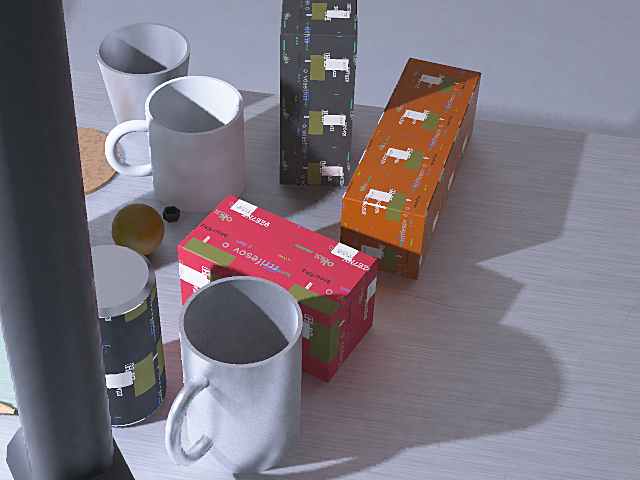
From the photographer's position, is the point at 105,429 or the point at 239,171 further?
the point at 239,171

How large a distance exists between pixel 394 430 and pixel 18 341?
36.8 centimetres

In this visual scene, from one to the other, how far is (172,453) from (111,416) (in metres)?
0.087

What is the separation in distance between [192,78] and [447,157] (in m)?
0.228

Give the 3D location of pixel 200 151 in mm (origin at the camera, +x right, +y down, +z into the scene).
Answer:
(-97, -72, 928)

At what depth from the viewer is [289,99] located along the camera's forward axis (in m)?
0.938

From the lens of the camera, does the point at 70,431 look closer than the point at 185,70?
Yes

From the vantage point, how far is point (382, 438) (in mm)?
809

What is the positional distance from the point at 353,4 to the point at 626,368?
359mm

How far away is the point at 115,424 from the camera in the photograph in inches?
31.63

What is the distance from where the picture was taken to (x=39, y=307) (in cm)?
49.2

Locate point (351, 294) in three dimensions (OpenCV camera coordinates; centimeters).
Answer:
(2.2, 3.9, 81.2)

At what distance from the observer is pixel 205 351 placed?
794 mm

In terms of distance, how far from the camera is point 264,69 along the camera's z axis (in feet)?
7.817

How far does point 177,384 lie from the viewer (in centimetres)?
83.9

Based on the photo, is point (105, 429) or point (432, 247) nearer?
point (105, 429)

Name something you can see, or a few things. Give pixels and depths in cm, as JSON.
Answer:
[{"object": "mug", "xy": [189, 157], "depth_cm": 93.2}, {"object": "box", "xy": [293, 264], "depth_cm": 82.7}]

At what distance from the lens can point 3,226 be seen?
0.461 m
